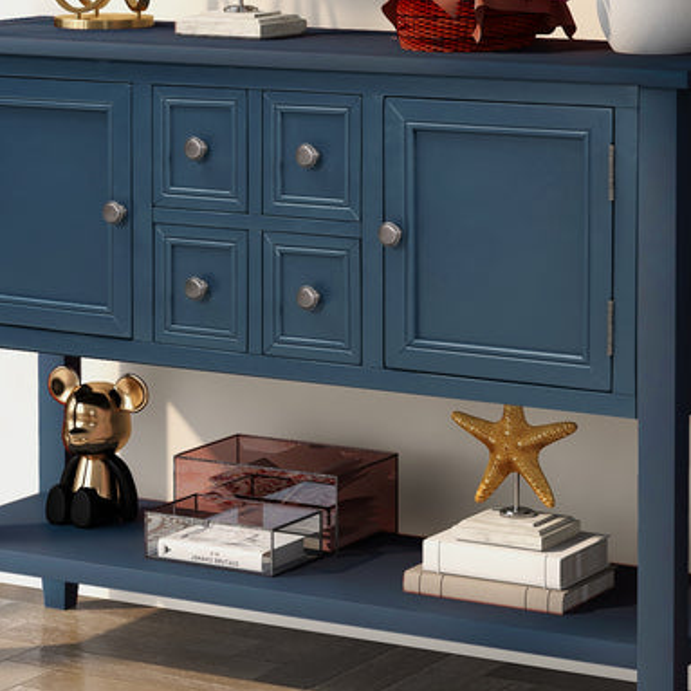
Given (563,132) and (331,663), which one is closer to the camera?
(563,132)

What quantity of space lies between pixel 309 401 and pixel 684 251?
1556 mm

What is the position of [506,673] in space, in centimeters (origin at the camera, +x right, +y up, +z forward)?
(27, -56, 640)

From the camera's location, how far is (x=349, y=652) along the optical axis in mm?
6601

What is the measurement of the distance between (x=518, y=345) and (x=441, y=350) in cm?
15

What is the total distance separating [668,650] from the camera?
5.36m

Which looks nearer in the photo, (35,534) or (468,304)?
(468,304)

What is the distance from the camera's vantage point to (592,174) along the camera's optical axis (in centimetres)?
526

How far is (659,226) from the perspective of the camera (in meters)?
5.18

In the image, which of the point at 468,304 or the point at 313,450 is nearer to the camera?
the point at 468,304

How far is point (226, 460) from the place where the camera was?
21.4ft

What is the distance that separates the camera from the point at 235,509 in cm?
624

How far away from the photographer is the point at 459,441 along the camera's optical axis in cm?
645

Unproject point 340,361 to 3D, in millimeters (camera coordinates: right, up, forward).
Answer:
(-8, -25, 5678)

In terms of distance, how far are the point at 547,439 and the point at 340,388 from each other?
0.81 metres

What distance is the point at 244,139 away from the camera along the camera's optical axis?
5731mm

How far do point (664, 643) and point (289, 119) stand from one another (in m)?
0.98

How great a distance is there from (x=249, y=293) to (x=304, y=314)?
111 millimetres

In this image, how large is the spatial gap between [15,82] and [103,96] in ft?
0.66

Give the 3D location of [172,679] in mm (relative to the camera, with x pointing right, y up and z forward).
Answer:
(-291, -561, 6325)

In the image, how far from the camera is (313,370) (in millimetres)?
5724
